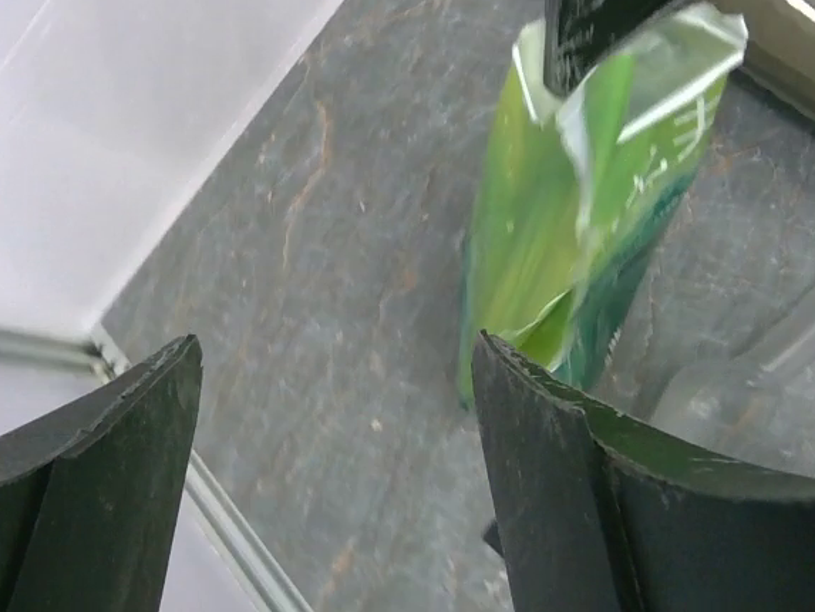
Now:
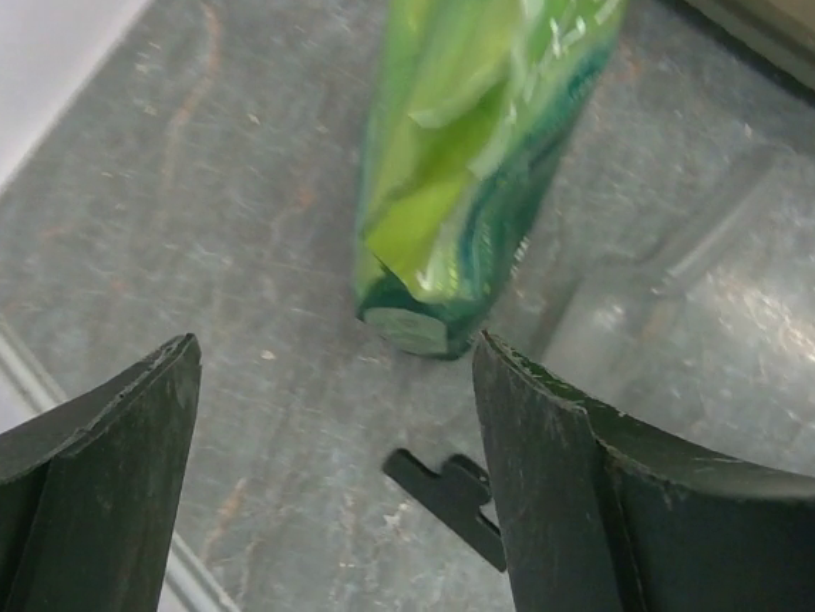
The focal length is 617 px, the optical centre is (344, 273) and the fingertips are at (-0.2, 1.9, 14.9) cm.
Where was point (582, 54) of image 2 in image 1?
[666, 184]
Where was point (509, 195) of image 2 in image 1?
[599, 299]
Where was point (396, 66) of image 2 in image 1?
[497, 210]
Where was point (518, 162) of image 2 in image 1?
[607, 274]
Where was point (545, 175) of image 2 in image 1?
[635, 276]
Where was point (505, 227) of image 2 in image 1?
[597, 323]
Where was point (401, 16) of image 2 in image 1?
[500, 165]
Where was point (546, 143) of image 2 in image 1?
[635, 254]
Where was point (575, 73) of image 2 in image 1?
[660, 199]
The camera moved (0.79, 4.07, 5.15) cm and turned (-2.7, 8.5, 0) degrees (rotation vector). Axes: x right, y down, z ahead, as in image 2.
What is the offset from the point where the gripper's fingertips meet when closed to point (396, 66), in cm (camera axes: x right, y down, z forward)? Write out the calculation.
Match in image 1: (497, 210)
Lens distortion: small
With the camera's turn undone = (497, 210) rotated by (2.7, -8.5, 0) degrees = (403, 182)
Disparity in y = 182 - 66 = 116 px
Pixels from centre = 182 - 273 = -91 px
Depth = (focal length · move down - pixels from centre · move ahead) / disparity = (617 · 4.07 - (-91) · 5.15) / 116 = (2511.19 - (-468.65)) / 116 = 2979.84 / 116 = 25.7 cm
Right of the camera = (x - centre x) · depth / focal length = (396 - 344) · 25.7 / 617 = 2.2 cm
Down from the camera = (y - centre y) · depth / focal length = (66 - 273) · 25.7 / 617 = -8.6 cm
From the fingertips = (right, down, depth) - fingertips = (2.2, -8.6, 25.7) - (-0.2, 1.9, 14.9) = (2.4, -10.5, 10.8) cm
Between the fingers? no
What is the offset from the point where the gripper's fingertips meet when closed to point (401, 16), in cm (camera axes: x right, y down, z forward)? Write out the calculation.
Match in image 1: (500, 165)
Lens distortion: small
With the camera's turn undone = (500, 165) rotated by (2.7, -8.5, 0) degrees = (406, 138)
Disparity in y = 138 - 16 = 122 px
Pixels from centre = 138 - 273 = -135 px
Depth = (focal length · move down - pixels from centre · move ahead) / disparity = (617 · 4.07 - (-135) · 5.15) / 122 = (2511.19 - (-695.25)) / 122 = 3206.44 / 122 = 26.3 cm
Right of the camera = (x - centre x) · depth / focal length = (401 - 344) · 26.3 / 617 = 2.4 cm
Down from the camera = (y - centre y) · depth / focal length = (16 - 273) · 26.3 / 617 = -11.0 cm
From the fingertips = (right, down, depth) - fingertips = (2.4, -11.0, 26.3) - (-0.2, 1.9, 14.9) = (2.6, -12.9, 11.4) cm
Between the fingers? no
